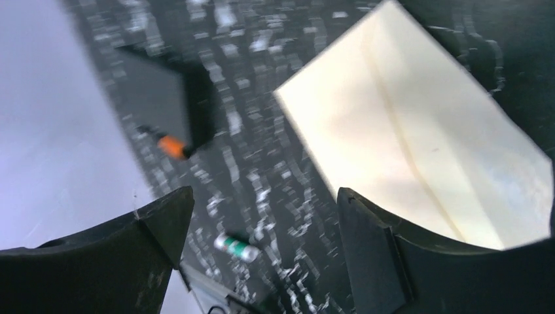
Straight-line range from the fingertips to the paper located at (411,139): 12 cm.
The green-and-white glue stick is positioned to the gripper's left.
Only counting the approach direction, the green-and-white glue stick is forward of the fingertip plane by 10 cm.
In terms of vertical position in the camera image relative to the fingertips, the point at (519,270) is further down.
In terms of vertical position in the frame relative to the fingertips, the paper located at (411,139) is further up.
